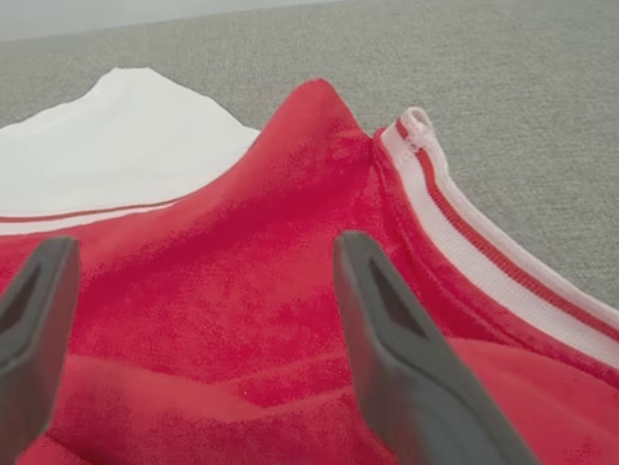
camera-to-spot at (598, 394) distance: 14.9 centimeters
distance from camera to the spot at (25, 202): 20.9 centimeters
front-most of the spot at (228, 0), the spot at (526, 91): the spot at (526, 91)
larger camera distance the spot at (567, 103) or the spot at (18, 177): the spot at (567, 103)
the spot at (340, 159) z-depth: 20.5 centimeters
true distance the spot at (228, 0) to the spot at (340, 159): 37.2 centimeters
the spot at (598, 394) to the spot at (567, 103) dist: 14.8 centimeters
